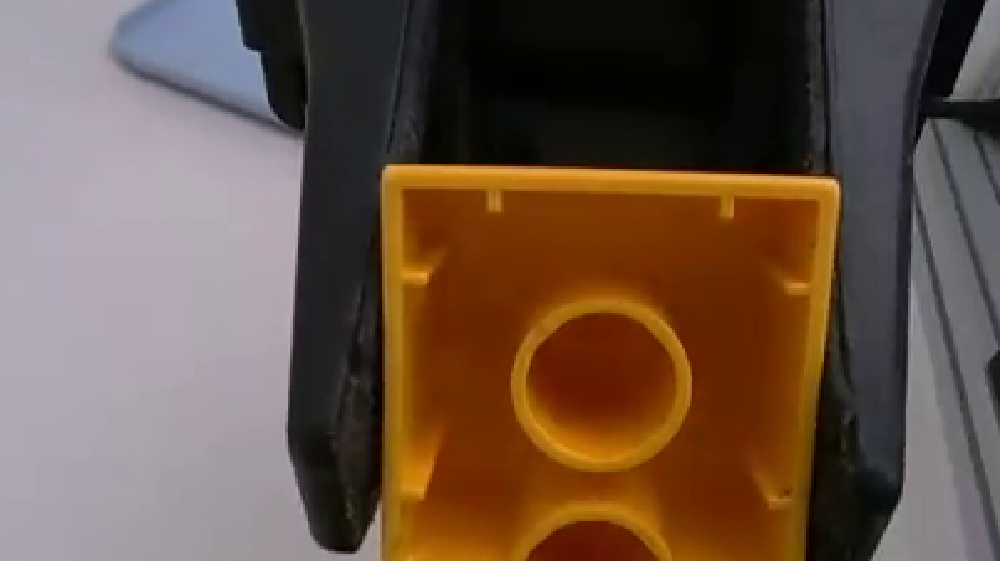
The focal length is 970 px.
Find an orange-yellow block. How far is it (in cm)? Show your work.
Location: (609, 336)
Endpoints: (385, 512), (807, 512)
Size in pixels = 807 - 385 = 422 px
Physical size ~ 3.1 cm
Depth = focal length * physical size / size in pixels = 970 * 3.1 / 422 = 7.1 cm
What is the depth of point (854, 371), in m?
0.066
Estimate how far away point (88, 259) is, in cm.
43.1
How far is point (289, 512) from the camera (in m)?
0.367
